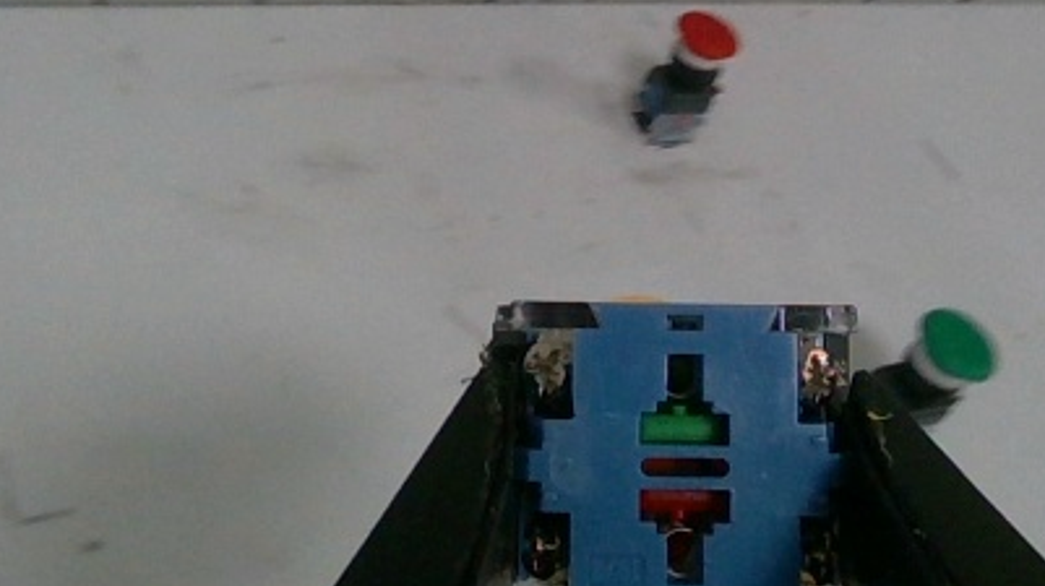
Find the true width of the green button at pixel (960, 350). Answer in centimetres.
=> 3.1
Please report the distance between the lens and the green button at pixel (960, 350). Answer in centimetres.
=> 45.4
